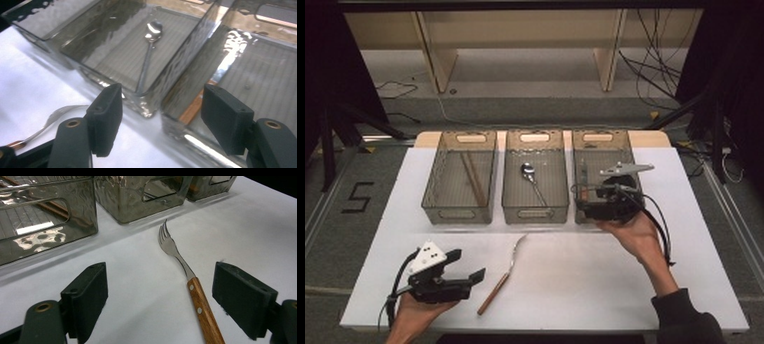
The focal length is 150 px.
### Work out how far point (229, 98) is from the camera's viewpoint. Use centimeters. Leave out the unit.
8.0

### Give me the range from the camera to the wooden-handled utensil at (194, 105). Use centimeters. Leave out the unit.
22.5

### Range to point (86, 81)? Use centimeters. Leave out the unit.
27.8

